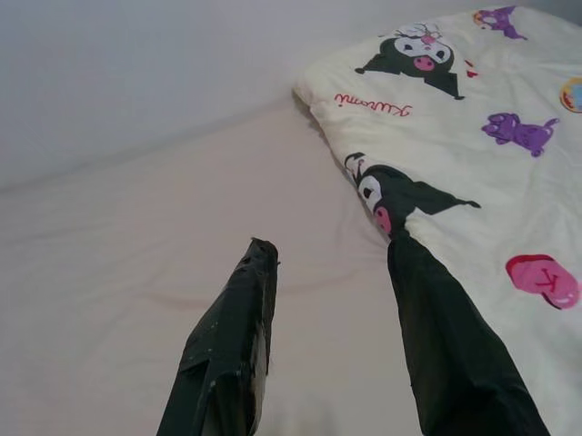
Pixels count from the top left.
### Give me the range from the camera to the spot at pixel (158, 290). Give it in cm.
55.4 cm.

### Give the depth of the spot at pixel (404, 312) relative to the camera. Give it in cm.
8.9 cm.

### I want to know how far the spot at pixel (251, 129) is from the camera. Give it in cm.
82.8 cm.

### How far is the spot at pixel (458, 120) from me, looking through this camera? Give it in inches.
25.7 in.

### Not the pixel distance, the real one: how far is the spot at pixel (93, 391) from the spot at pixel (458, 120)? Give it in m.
0.689 m.

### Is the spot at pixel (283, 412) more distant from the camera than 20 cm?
Yes.

